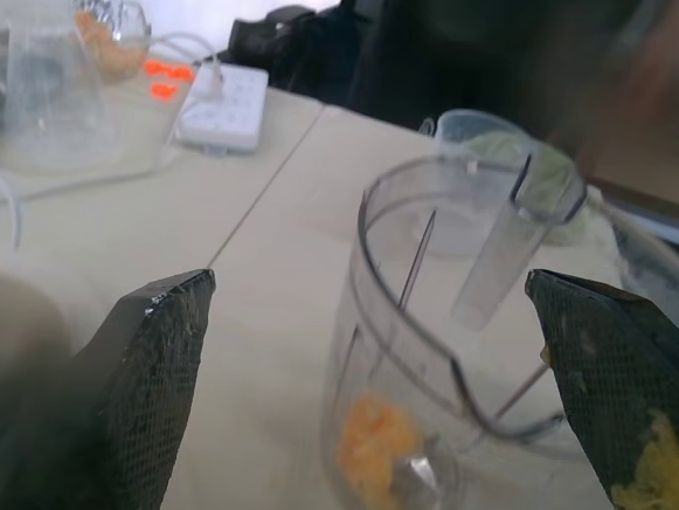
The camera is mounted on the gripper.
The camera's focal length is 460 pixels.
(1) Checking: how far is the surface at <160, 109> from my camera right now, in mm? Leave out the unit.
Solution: 526
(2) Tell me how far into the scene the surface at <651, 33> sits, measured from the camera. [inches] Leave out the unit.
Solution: 34.6
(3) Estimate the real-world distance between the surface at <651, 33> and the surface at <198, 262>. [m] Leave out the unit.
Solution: 0.978
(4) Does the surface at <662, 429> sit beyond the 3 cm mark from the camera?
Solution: yes
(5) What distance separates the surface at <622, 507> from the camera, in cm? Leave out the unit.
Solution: 6.9
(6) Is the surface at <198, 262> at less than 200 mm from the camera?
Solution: no
